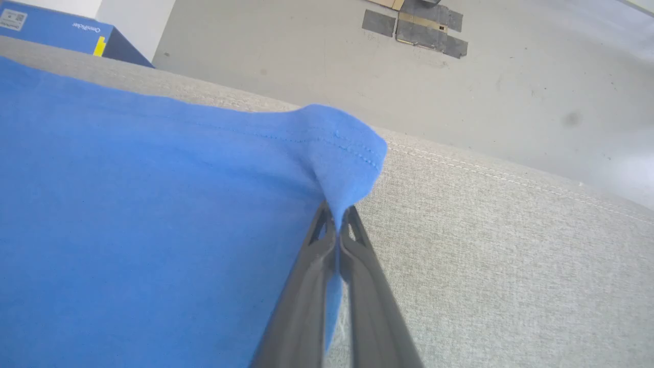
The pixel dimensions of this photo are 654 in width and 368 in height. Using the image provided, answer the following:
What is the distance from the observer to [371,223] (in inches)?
6.68

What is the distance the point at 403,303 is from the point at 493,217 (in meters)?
0.094

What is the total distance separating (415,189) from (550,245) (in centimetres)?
11.6

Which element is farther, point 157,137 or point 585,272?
point 585,272

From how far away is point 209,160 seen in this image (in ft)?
0.543

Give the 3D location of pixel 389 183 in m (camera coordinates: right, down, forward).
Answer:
(0.043, 0.001, 0.179)

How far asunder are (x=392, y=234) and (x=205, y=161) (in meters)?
0.133

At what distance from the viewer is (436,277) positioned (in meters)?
0.167

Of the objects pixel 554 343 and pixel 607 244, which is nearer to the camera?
pixel 554 343

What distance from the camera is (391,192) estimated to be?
17.8 centimetres

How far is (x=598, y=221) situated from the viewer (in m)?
0.202

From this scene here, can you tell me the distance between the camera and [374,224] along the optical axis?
0.170m

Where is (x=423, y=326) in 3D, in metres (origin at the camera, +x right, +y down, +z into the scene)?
(0.061, 0.092, 0.158)

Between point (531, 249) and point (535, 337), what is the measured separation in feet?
0.197

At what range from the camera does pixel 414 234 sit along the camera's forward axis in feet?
0.565

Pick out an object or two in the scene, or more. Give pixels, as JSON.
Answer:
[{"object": "blue box", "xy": [56, 33]}, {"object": "garment", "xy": [342, 148]}]

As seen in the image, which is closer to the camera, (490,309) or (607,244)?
(490,309)

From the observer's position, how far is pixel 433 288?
164 millimetres
